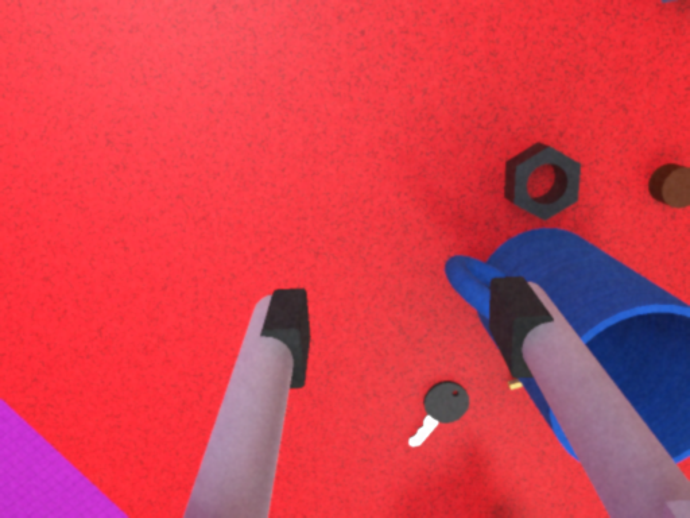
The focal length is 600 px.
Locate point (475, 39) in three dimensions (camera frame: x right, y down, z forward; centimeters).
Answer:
(6.2, -10.5, 28.5)

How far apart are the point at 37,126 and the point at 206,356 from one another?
144mm

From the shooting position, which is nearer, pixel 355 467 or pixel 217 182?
pixel 217 182

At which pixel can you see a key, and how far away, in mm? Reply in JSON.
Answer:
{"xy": [441, 408], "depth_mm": 342}

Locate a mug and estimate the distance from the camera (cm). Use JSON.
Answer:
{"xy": [589, 306], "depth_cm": 22.6}

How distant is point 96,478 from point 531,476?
0.852 ft

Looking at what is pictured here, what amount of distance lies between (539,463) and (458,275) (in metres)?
0.177

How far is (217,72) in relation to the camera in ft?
0.930

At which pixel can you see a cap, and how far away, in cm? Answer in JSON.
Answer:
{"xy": [670, 185], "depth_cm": 29.8}

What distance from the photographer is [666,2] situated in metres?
0.281

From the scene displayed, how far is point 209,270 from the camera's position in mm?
313

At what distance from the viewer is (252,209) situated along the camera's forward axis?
0.999 ft

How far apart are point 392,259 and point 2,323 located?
8.27 inches

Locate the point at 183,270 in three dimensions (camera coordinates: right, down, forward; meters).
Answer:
(-0.084, 0.006, 0.312)

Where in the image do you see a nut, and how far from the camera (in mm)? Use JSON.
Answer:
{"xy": [557, 192], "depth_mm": 300}

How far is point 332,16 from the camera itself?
278 millimetres

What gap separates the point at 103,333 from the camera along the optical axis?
1.053 feet

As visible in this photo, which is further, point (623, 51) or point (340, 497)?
point (340, 497)

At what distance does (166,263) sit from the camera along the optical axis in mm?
311

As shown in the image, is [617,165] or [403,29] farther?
[617,165]

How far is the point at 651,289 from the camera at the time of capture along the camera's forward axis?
0.229 meters
